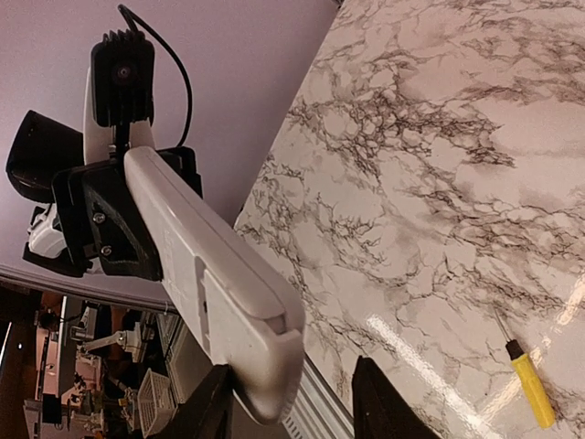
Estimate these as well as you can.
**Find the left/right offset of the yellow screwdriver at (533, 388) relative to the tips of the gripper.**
right by 0.228 meters

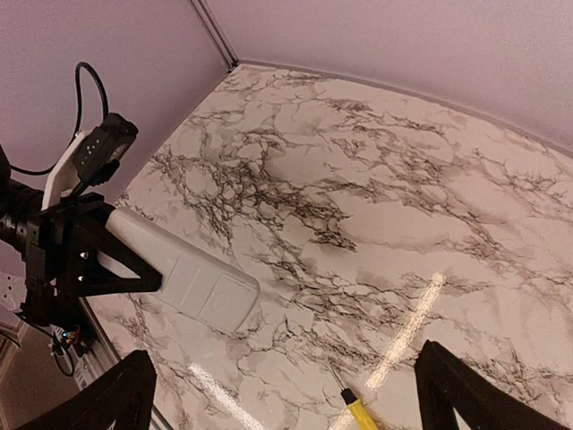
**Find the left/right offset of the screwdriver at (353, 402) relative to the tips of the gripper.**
right by 0.085 meters

